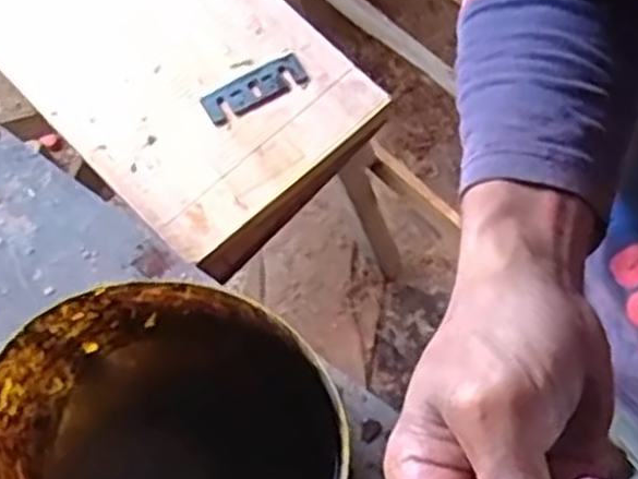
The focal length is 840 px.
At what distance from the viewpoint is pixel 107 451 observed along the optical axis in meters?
0.48

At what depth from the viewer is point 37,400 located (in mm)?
445

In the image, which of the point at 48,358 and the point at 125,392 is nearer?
the point at 48,358

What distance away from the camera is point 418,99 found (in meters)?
1.59

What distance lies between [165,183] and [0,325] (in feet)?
0.48

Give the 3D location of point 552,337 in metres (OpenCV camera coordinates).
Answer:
(0.078, 0.033, 0.277)

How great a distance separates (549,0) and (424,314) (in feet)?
3.52

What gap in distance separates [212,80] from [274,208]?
0.363 feet

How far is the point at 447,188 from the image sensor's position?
59.11 inches

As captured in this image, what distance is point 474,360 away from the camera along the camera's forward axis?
27.5 centimetres

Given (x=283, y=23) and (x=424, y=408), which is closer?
(x=424, y=408)

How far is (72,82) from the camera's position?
63.9 centimetres

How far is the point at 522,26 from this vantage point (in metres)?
0.39

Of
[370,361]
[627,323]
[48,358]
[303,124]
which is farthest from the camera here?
[370,361]

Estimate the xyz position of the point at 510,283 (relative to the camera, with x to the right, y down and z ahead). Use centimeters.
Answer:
(6.8, 1.6, 29.7)

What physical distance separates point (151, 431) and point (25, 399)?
0.294 feet

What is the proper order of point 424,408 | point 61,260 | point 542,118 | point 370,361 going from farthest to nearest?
point 370,361 → point 61,260 → point 542,118 → point 424,408

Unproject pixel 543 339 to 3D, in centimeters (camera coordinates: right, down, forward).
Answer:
(7.5, 3.3, 27.6)

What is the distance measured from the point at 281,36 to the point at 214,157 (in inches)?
4.48

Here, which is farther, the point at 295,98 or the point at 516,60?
the point at 295,98

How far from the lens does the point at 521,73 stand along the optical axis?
1.244ft

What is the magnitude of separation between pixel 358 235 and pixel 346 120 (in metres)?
0.86

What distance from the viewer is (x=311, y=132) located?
24.63 inches
